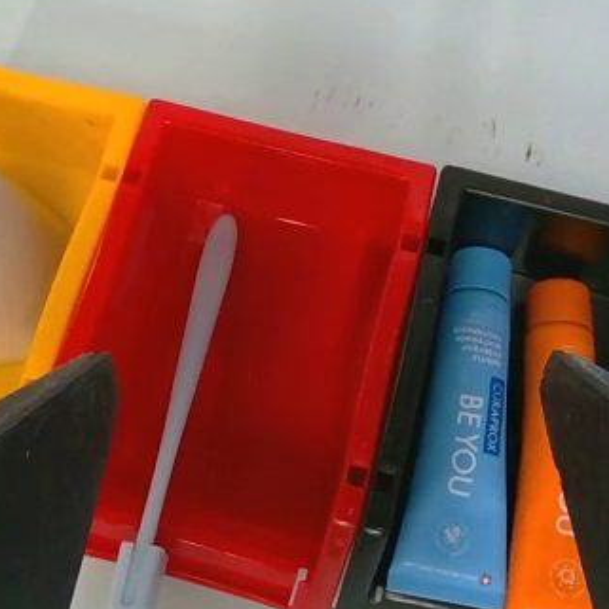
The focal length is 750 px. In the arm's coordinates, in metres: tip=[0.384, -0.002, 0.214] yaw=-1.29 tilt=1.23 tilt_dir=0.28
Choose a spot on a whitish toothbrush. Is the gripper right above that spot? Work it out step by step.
Whitish toothbrush: at (181, 406)
Where the gripper would land: (327, 467)
Gap right in the picture: about -0.061 m
Gap up in the picture: about 0.021 m
Picture right, in the arm's axes = (cos(yaw), sin(yaw)) = (cos(-1.29), sin(-1.29)) = (0.277, -0.961)
Picture up, in the arm's axes = (-sin(yaw), cos(yaw)) = (0.961, 0.277)
Move = gap right * picture right + gap up * picture up = -0.061 * (0.277, -0.961) + 0.021 * (0.961, 0.277) = (0.003, 0.064) m
New position = tip + move = (0.384, -0.002) + (0.003, 0.064) = (0.387, 0.062) m
Distance to move = sqrt(0.003^2 + 0.064^2) = 0.064 m
Lined up (within 0.02 m)? 0.064 >= 0.02, so no
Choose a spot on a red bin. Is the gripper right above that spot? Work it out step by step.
Red bin: at (325, 262)
Where the gripper would land: (327, 467)
Gap right in the picture: about -0.001 m
Gap up in the picture: about 0.096 m
Picture right, in the arm's axes = (cos(yaw), sin(yaw)) = (cos(-1.29), sin(-1.29)) = (0.277, -0.961)
Picture up, in the arm's axes = (-sin(yaw), cos(yaw)) = (0.961, 0.277)
Move = gap right * picture right + gap up * picture up = -0.001 * (0.277, -0.961) + 0.096 * (0.961, 0.277) = (0.092, 0.028) m
New position = tip + move = (0.384, -0.002) + (0.092, 0.028) = (0.476, 0.026) m
Distance to move = sqrt(0.092^2 + 0.028^2) = 0.096 m
Lined up (within 0.02 m)? 0.096 >= 0.02, so no
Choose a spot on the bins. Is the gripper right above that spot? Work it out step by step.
Bins: at (327, 367)
Where the gripper would land: (327, 467)
Gap right in the picture: about -0.001 m
Gap up in the picture: about 0.045 m
Picture right, in the arm's axes = (cos(yaw), sin(yaw)) = (cos(-1.29), sin(-1.29)) = (0.277, -0.961)
Picture up, in the arm's axes = (-sin(yaw), cos(yaw)) = (0.961, 0.277)
Move = gap right * picture right + gap up * picture up = -0.001 * (0.277, -0.961) + 0.045 * (0.961, 0.277) = (0.043, 0.013) m
New position = tip + move = (0.384, -0.002) + (0.043, 0.013) = (0.427, 0.011) m
Distance to move = sqrt(0.043^2 + 0.013^2) = 0.045 m
Lined up (within 0.02 m)? 0.045 >= 0.02, so no
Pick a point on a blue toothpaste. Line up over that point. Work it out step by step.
Blue toothpaste: at (467, 433)
Where the gripper would land: (327, 467)
Gap right in the picture: about 0.056 m
Gap up in the picture: about 0.009 m
Picture right, in the arm's axes = (cos(yaw), sin(yaw)) = (cos(-1.29), sin(-1.29)) = (0.277, -0.961)
Picture up, in the arm's axes = (-sin(yaw), cos(yaw)) = (0.961, 0.277)
Move = gap right * picture right + gap up * picture up = 0.056 * (0.277, -0.961) + 0.009 * (0.961, 0.277) = (0.024, -0.051) m
New position = tip + move = (0.384, -0.002) + (0.024, -0.051) = (0.408, -0.053) m
Distance to move = sqrt(0.024^2 + (-0.051)^2) = 0.056 m
Lined up to begin with (within 0.02 m)? 0.056 >= 0.02, so no
